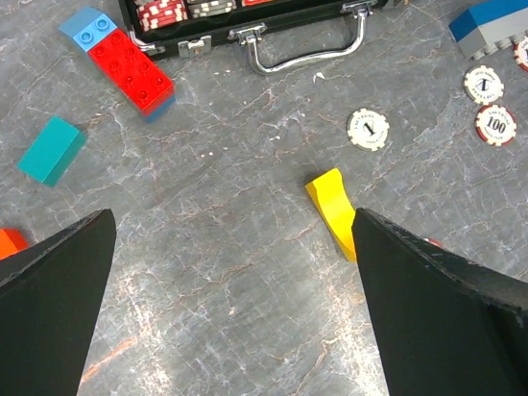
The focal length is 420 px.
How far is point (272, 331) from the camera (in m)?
0.34
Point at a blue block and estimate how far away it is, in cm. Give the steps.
Position in the image: (89, 25)
Edge pixels: (72, 39), (103, 13)
Apparent span = sqrt((103 - 72)^2 + (39 - 13)^2) = 40 px
True span ≈ 3.1 cm
Depth = focal length * true span / apparent span = 420 * 3.1 / 40 = 32.5 cm
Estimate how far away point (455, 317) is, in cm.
8.0
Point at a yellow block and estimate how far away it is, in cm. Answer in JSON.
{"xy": [326, 189], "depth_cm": 34.5}
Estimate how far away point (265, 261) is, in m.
0.35
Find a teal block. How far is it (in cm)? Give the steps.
Position in the image: (47, 160)
Edge pixels: (33, 178), (72, 125)
Apparent span = sqrt((72 - 33)^2 + (178 - 125)^2) = 66 px
True span ≈ 5.0 cm
Depth = focal length * true span / apparent span = 420 * 5.0 / 66 = 31.8 cm
